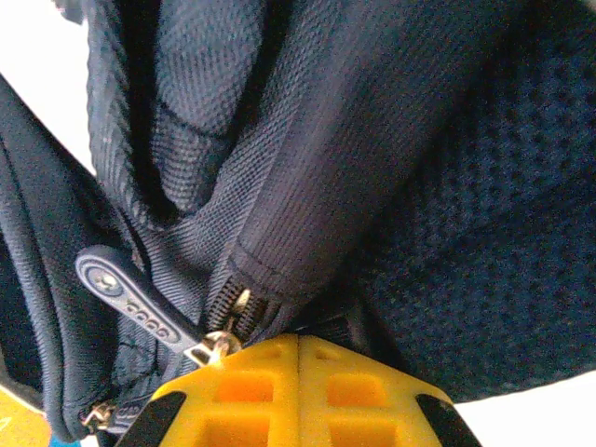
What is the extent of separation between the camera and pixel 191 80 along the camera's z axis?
69 mm

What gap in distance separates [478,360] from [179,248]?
0.072m

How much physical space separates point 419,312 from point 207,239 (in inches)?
1.96

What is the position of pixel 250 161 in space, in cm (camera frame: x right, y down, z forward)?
(-0.9, -1.2, 7.4)

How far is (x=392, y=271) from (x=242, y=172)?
0.038m

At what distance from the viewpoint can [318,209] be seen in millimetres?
67

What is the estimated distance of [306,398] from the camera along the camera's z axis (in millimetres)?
63

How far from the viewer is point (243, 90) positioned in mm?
66

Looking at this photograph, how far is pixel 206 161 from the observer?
0.075m

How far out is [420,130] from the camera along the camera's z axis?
6.1 centimetres

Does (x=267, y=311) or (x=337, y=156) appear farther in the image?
(x=267, y=311)

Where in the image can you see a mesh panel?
(484, 233)

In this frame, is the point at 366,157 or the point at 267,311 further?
the point at 267,311

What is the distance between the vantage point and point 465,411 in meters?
0.133

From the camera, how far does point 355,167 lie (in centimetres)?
6.4

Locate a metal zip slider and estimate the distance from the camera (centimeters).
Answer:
(222, 346), 8.3 centimeters

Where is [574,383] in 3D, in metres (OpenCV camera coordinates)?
(0.077, 0.044, 0.101)
